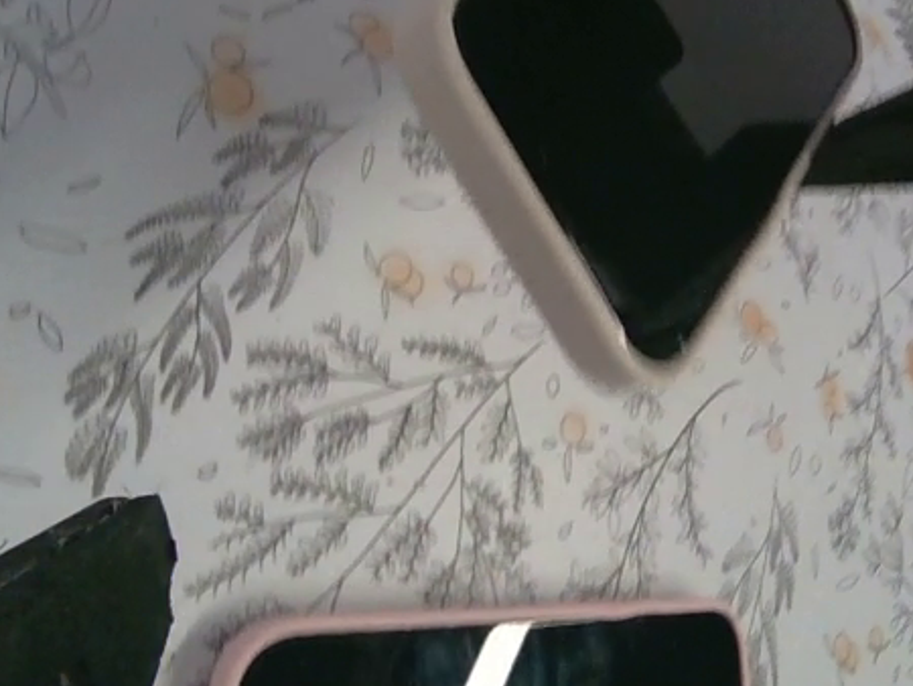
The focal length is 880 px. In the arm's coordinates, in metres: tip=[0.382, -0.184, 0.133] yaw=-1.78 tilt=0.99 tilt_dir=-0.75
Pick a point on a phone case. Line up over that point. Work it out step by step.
Phone case: at (289, 628)
Spot straight below the gripper: (227, 554)
Offset right in the picture ≈ 0.012 m
Offset up in the picture ≈ -0.014 m
Picture right, in the arm's axes = (cos(yaw), sin(yaw)) = (cos(-1.78), sin(-1.78)) = (-0.208, -0.978)
Picture up, in the arm's axes = (-sin(yaw), cos(yaw)) = (0.978, -0.208)
Move = offset right × picture right + offset up × picture up = 0.012 × (-0.208, -0.978) + (-0.014) × (0.978, -0.208) = (-0.016, -0.009) m
Goal = tip + move = (0.382, -0.184) + (-0.016, -0.009) = (0.366, -0.193) m
Length of the move = √((-0.016)² + (-0.009)²) = 0.018 m
Lined up before moving (within 0.02 m)? 0.018 < 0.02, so yes
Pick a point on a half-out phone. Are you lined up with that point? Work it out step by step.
Half-out phone: at (627, 59)
Spot straight below the gripper: (227, 554)
Offset right in the picture ≈ 0.028 m
Offset up in the picture ≈ 0.081 m
Picture right, in the arm's axes = (cos(yaw), sin(yaw)) = (cos(-1.78), sin(-1.78)) = (-0.208, -0.978)
Picture up, in the arm's axes = (-sin(yaw), cos(yaw)) = (0.978, -0.208)
Move = offset right × picture right + offset up × picture up = 0.028 × (-0.208, -0.978) + 0.081 × (0.978, -0.208) = (0.073, -0.044) m
Goal = tip + move = (0.382, -0.184) + (0.073, -0.044) = (0.455, -0.228) m
Length of the move = √(0.073² + (-0.044)²) = 0.085 m
Lined up (within 0.02 m)? 0.085 ≥ 0.02, so no
